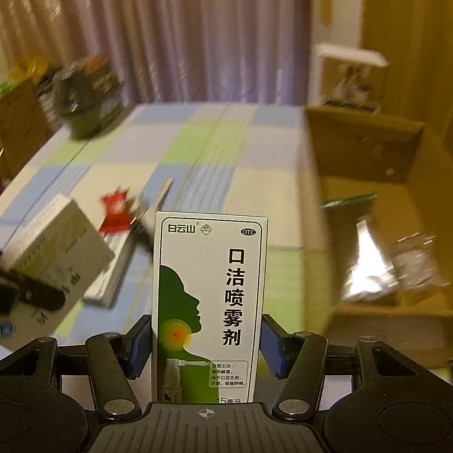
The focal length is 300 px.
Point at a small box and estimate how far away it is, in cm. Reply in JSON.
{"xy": [207, 293], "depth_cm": 13.0}
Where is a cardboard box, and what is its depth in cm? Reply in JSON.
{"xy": [360, 153], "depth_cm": 41.5}
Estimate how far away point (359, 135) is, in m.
0.394
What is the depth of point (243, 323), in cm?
13.0
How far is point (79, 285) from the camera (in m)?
0.220
